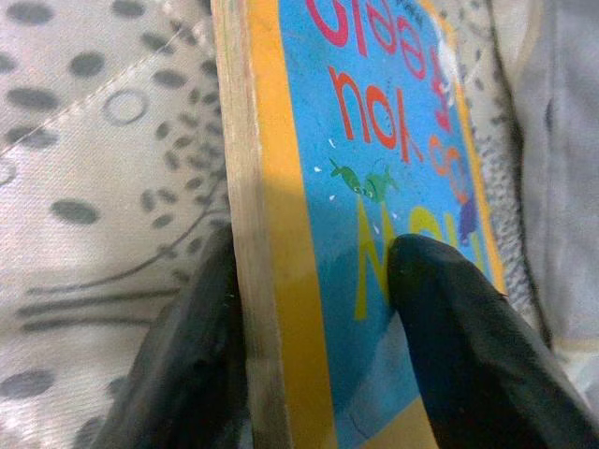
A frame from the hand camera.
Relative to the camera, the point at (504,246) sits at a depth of 7.8 in.
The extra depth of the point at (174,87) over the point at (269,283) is 1.0 in.
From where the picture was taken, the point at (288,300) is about 2.9 in away.
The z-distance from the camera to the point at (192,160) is 3.7 in.
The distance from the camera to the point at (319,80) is 3.8 in.
